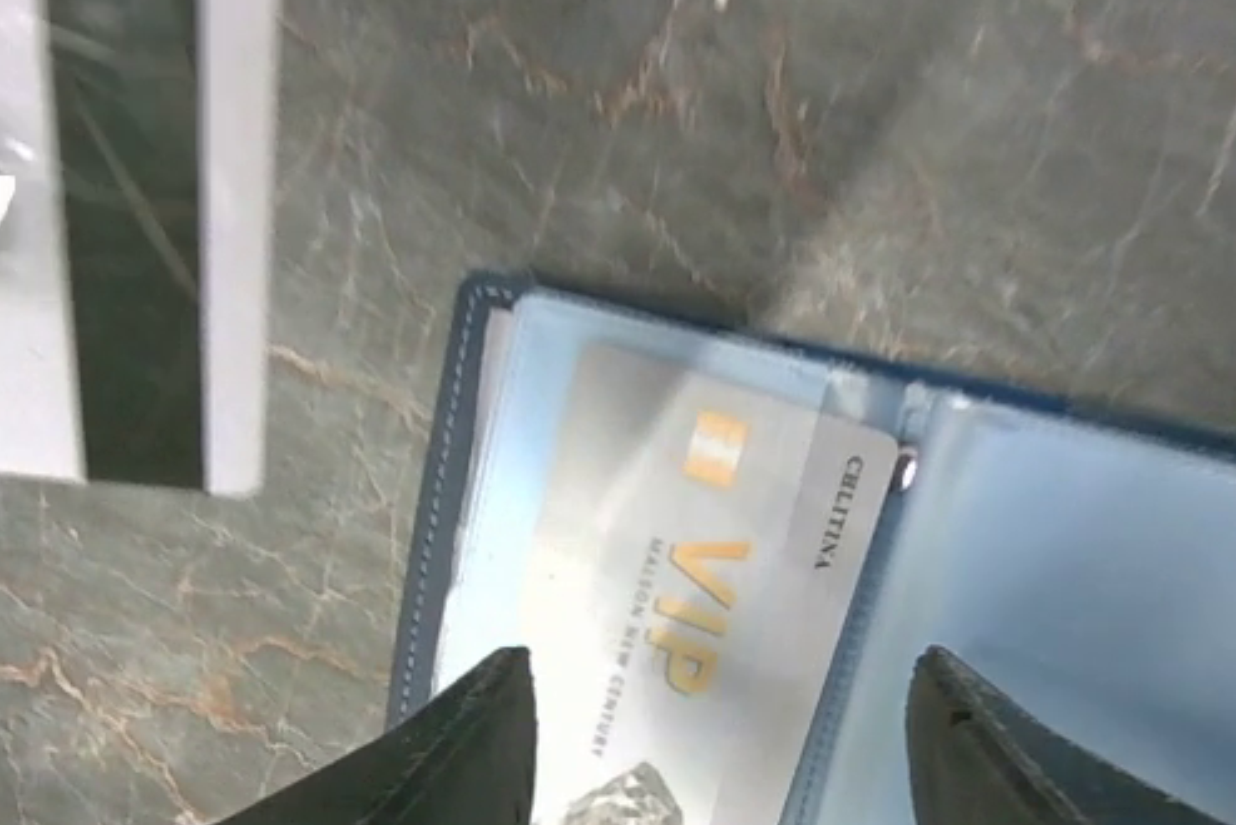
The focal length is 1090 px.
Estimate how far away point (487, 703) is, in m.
0.119
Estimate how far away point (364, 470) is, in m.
0.202
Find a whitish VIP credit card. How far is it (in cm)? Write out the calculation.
Location: (718, 485)
Opposite edges: (524, 594), (820, 690)
Span in the image = sqrt((820 - 524)^2 + (690 - 594)^2) = 311 px
Actual span: about 5.2 cm
Distance from the camera = focal length * actual span / span in the image = 1090 * 5.2 / 311 = 18.2 cm
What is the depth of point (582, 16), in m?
0.180
